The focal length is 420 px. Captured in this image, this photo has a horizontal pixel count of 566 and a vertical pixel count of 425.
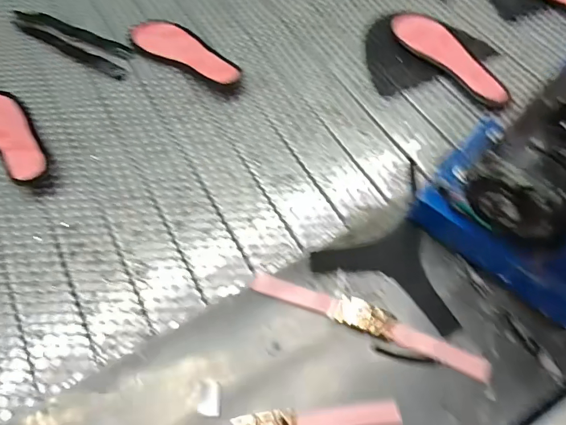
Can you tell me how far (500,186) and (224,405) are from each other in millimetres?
331

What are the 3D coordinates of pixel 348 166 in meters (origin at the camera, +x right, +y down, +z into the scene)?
(0.090, -0.064, 0.576)

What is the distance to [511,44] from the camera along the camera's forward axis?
2.207 ft

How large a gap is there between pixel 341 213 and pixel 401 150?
0.440 ft

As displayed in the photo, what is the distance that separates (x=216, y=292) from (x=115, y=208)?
18.3cm

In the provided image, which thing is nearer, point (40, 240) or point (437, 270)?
point (437, 270)

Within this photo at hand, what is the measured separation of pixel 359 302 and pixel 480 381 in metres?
0.14

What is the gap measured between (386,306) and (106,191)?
0.39 metres

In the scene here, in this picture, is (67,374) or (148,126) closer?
(67,374)

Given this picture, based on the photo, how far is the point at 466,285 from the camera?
46.0cm

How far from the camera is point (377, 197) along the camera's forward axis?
1.819 feet

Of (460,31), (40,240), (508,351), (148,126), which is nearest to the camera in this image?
(508,351)

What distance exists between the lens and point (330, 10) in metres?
0.72

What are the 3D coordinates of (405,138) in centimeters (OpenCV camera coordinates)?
(17.3, -10.5, 59.2)

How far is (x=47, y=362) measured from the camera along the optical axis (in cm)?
46.0

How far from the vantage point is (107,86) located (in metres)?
0.65

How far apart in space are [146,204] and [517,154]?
43.0 cm

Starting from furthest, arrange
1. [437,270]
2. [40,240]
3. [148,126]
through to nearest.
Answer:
[148,126]
[40,240]
[437,270]

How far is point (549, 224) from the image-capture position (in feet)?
1.18

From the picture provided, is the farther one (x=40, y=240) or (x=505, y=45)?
(x=505, y=45)

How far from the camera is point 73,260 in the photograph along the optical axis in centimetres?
52.1

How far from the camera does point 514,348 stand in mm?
427

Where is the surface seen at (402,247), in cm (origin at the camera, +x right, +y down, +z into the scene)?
(13.8, 4.0, 48.2)
